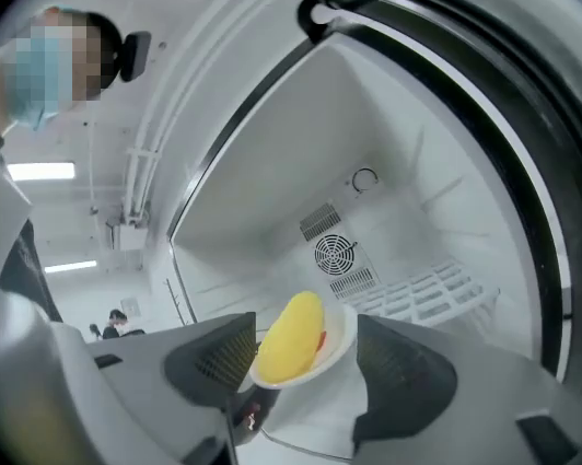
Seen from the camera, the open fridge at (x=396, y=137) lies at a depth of 133 millimeters.
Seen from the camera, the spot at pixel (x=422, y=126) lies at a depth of 77 millimeters.
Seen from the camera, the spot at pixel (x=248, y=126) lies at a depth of 145 millimeters.
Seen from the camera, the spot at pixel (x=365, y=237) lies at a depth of 281 millimeters.
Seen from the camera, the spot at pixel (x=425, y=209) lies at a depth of 196 millimeters.
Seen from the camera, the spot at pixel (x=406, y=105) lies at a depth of 78 millimeters.
